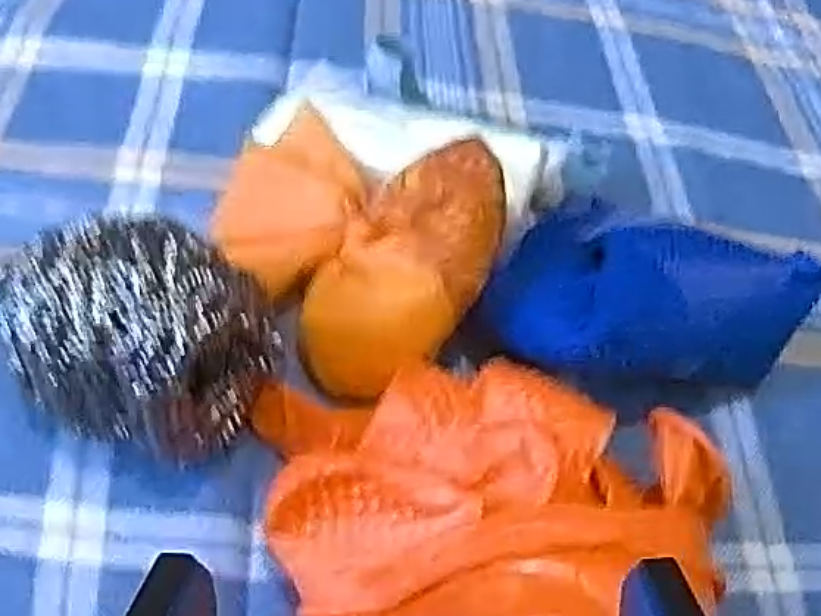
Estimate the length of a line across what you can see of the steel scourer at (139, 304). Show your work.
Actual span ≈ 4.4 cm
Edge pixels: (76, 432), (180, 224)
Apparent span = sqrt((180 - 76)^2 + (432 - 224)^2) = 233 px
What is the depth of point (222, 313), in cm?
16.0
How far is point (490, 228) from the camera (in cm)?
18.8
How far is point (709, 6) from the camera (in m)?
0.352
